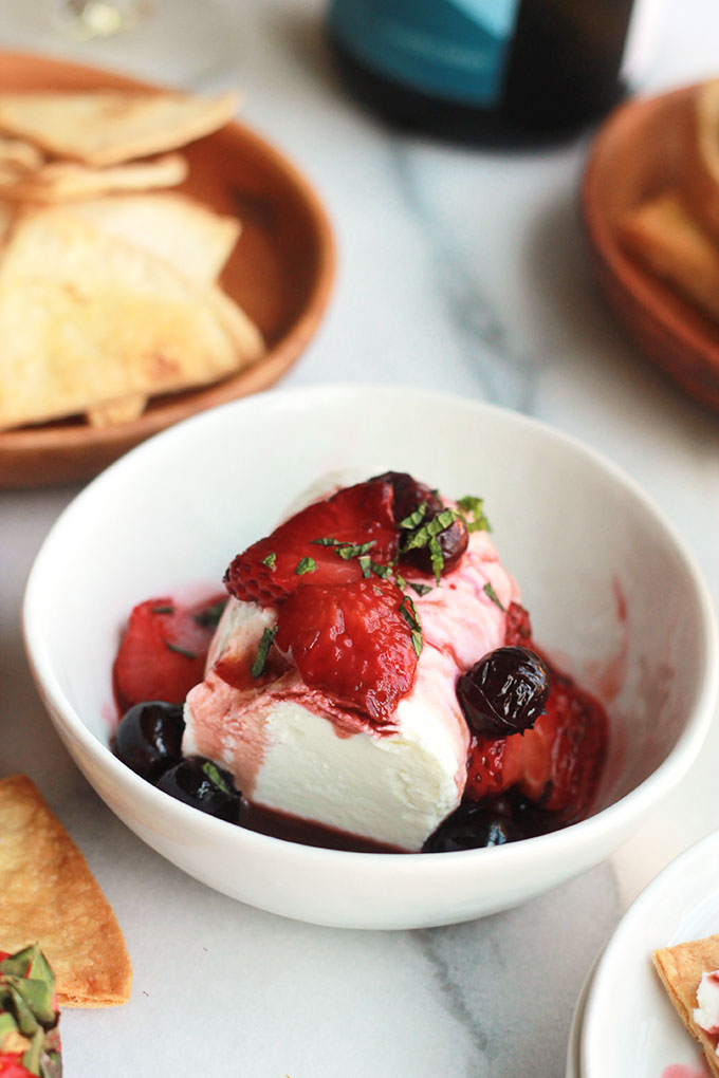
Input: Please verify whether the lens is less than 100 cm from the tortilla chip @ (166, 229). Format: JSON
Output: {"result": true}
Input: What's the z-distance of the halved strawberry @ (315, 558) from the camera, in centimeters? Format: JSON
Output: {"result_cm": 28.8}
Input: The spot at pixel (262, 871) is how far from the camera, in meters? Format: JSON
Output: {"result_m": 0.262}
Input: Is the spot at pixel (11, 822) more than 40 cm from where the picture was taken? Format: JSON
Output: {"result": false}
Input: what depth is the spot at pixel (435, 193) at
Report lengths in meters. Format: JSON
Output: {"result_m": 0.496}
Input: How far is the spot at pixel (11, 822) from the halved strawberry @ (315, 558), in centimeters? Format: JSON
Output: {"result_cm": 6.8}
